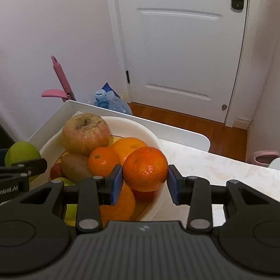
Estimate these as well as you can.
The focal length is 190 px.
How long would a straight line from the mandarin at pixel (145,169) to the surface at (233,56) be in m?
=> 1.060
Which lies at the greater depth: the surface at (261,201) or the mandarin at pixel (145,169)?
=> mandarin at pixel (145,169)
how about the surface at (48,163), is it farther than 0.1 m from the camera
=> Yes
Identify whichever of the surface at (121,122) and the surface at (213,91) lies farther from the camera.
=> surface at (213,91)
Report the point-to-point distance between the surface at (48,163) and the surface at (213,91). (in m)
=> 1.132
